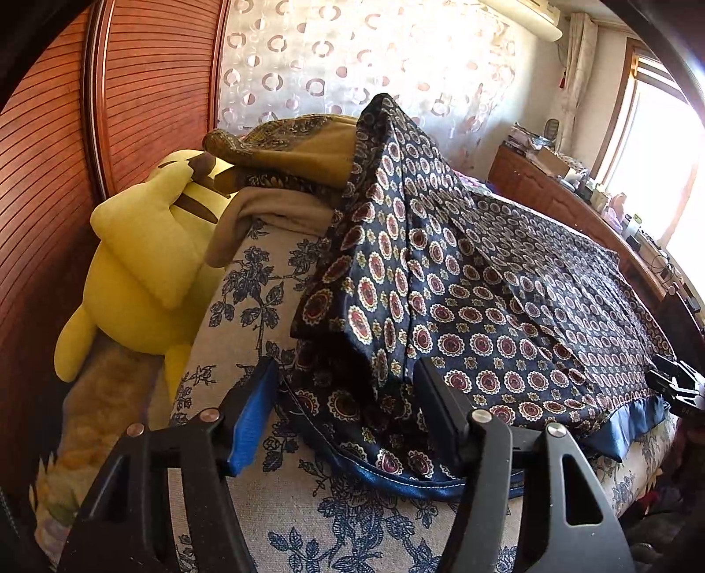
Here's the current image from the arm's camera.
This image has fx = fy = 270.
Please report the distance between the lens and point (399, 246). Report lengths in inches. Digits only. 6.1
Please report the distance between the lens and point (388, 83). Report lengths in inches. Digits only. 56.6
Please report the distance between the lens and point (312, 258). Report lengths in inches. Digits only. 6.8
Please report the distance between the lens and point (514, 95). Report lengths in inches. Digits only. 54.1
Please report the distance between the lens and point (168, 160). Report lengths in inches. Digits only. 13.9
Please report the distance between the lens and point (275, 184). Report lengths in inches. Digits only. 7.3
